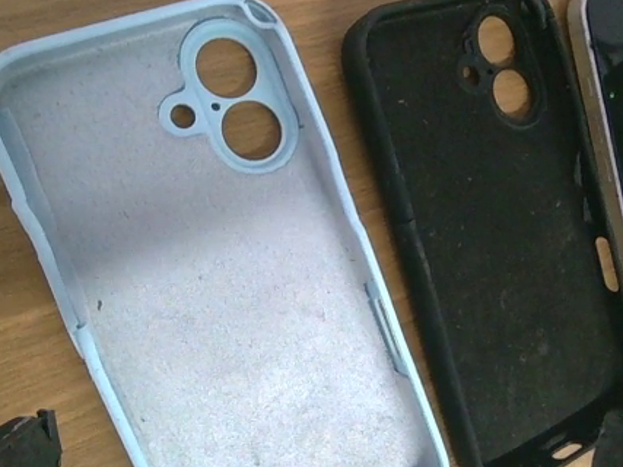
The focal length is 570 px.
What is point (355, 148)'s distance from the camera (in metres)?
0.167

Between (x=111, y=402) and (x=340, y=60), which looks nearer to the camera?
(x=111, y=402)

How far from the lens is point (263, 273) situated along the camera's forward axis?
153 mm

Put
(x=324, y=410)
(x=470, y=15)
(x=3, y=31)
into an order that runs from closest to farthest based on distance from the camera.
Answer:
(x=3, y=31)
(x=324, y=410)
(x=470, y=15)

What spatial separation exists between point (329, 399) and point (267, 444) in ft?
0.067

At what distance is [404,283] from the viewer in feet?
0.562

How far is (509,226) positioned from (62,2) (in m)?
0.141

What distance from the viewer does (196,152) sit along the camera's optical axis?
0.148 meters

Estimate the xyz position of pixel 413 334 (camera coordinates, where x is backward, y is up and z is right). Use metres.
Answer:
(-0.172, -0.031, 0.031)

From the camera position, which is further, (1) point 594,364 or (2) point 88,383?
(1) point 594,364

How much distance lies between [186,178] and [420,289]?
7.3 centimetres

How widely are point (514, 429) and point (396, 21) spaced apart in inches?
5.18

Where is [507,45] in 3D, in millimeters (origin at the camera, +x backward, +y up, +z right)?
(-188, 62, 64)

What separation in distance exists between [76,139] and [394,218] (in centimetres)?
8.6

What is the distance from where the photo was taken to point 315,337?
15.7cm

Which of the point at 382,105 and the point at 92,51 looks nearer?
the point at 92,51

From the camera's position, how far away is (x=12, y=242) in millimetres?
133

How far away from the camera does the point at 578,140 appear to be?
191 millimetres

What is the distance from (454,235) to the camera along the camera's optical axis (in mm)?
173

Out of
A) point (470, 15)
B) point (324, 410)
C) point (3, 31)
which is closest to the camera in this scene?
point (3, 31)

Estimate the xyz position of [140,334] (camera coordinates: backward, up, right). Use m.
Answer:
(-0.141, -0.025, -0.042)

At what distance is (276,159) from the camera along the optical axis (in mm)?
155

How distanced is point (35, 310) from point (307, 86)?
8.6 centimetres
